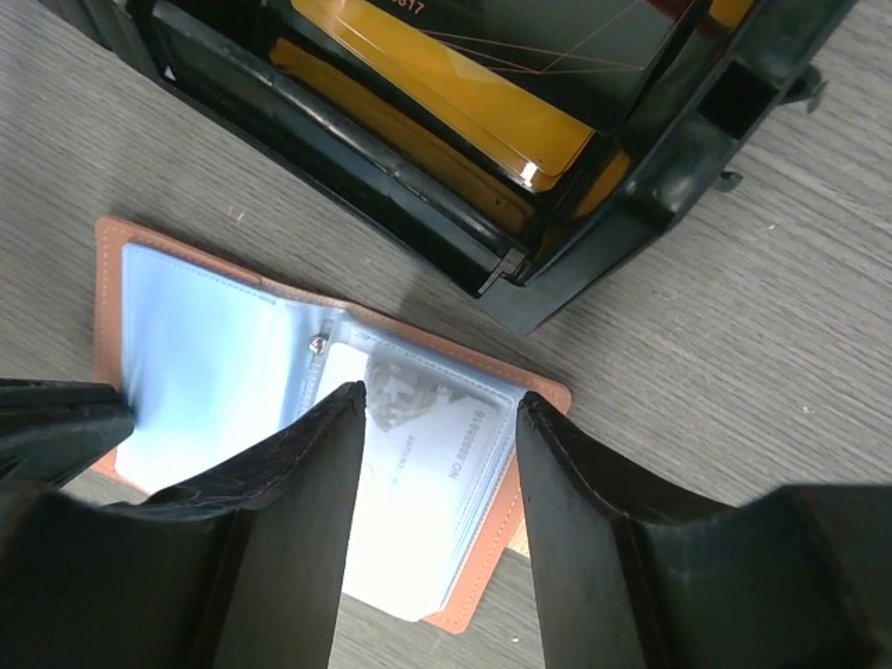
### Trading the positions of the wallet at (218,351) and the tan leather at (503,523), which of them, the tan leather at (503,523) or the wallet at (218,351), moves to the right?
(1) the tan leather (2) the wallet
2

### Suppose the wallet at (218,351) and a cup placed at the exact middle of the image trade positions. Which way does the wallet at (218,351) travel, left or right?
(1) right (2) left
1

